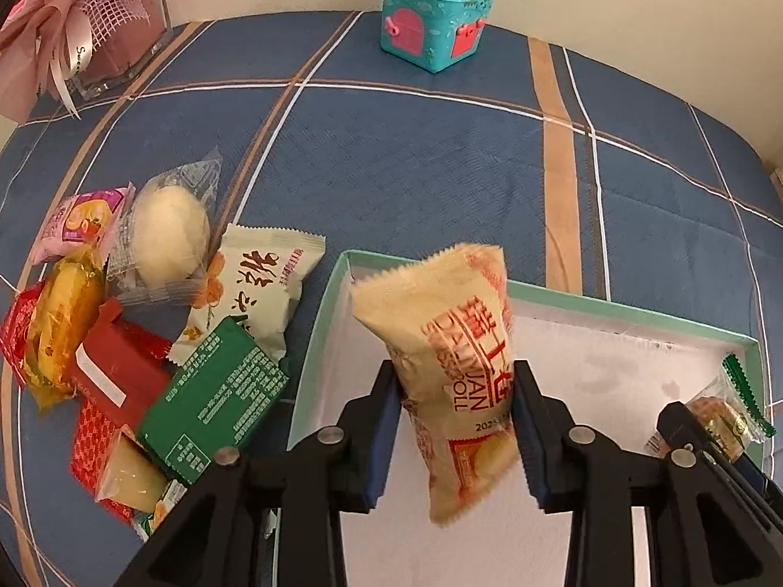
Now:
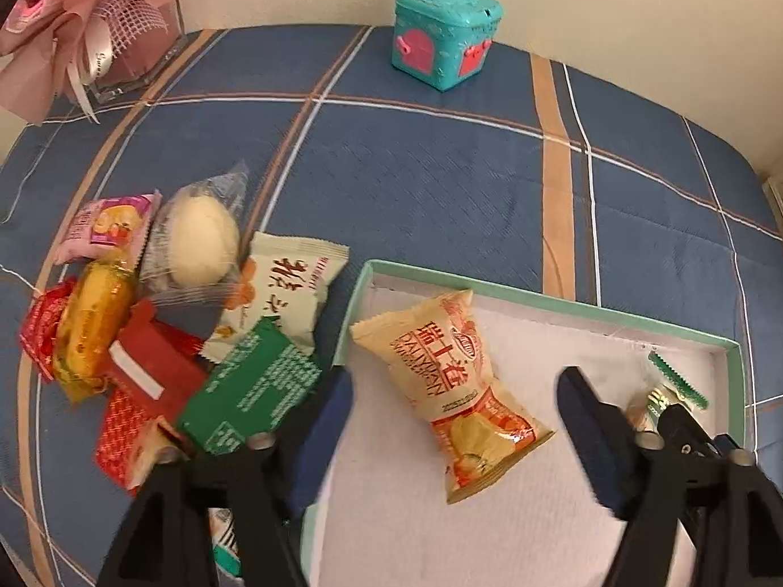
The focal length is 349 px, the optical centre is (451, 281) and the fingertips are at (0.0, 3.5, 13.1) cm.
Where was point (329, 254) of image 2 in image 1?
[304, 245]
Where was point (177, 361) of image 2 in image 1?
[141, 366]
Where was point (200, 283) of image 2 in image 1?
[164, 280]
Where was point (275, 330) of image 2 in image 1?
[240, 331]
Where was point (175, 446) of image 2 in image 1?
[143, 458]
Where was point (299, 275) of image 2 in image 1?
[269, 270]
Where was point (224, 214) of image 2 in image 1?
[193, 204]
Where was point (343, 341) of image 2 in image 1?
[315, 343]
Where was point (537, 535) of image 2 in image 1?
[538, 553]
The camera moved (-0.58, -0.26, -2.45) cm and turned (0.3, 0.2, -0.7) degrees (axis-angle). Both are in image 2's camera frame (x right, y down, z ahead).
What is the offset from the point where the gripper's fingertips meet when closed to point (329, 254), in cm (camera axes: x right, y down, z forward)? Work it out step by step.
Same point in image 1: (304, 245)
Lens distortion: too large to triangulate
Depth by eye ≈ 19.0 cm
Right of the camera ≈ -7.0 cm
Down from the camera ≈ -1.6 cm
Offset = (right, down, depth) − fingertips = (-7.0, -1.6, 19.0) − (0.0, 3.5, 13.1) = (-7.0, -5.1, 5.9) cm
Is that point where the fingertips would close? no
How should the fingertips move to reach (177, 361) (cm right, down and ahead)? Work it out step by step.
Same point in image 1: (141, 366)
Lens distortion: too large to triangulate
Depth by eye ≈ 13.4 cm
Right of the camera ≈ -14.0 cm
Down from the camera ≈ 4.1 cm
Offset = (right, down, depth) − fingertips = (-14.0, 4.1, 13.4) − (0.0, 3.5, 13.1) = (-14.0, 0.6, 0.3) cm
Is that point where the fingertips would close? no
